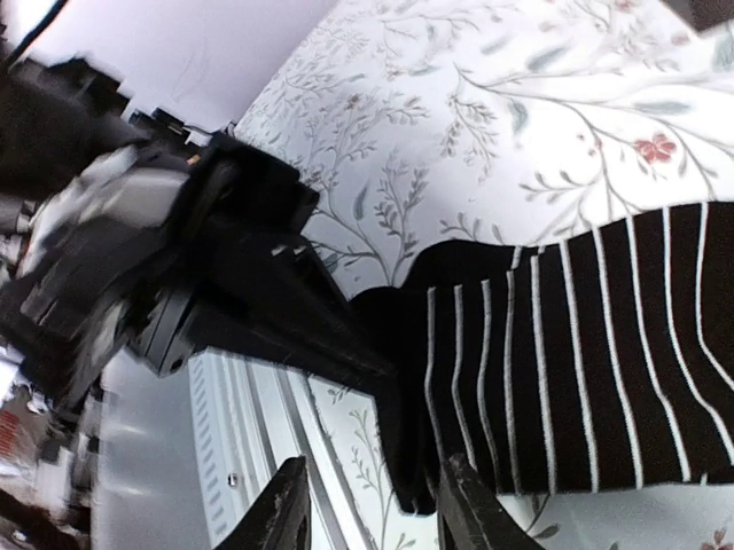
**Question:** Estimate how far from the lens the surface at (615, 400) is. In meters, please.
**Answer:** 0.092 m

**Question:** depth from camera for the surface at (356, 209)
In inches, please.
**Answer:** 9.2 in

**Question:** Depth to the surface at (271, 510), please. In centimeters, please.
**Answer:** 6.7 cm

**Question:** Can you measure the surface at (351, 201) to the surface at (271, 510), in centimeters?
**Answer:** 19.8 cm

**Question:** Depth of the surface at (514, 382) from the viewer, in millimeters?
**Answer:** 117 mm

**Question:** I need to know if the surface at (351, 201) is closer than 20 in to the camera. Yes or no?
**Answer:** yes

